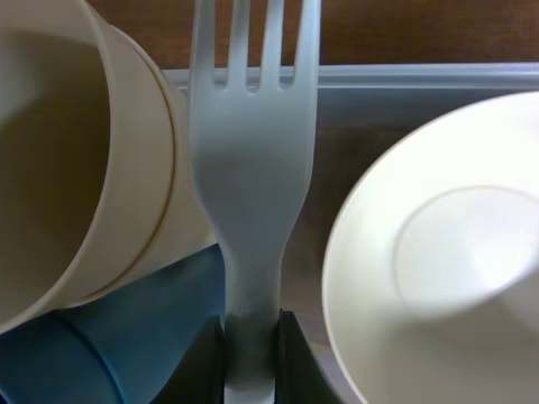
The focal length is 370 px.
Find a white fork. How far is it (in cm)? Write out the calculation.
Position in the image: (253, 127)
Edge pixels: (195, 190), (304, 195)
Size in pixels = √((304 - 195)² + (195 - 190)²) = 109 px
Physical size ≈ 2.5 cm
Distance = focal length × physical size / size in pixels = 370 × 2.5 / 109 = 8.5 cm
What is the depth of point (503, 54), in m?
0.223
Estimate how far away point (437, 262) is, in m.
0.216
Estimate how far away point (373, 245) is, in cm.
21.2
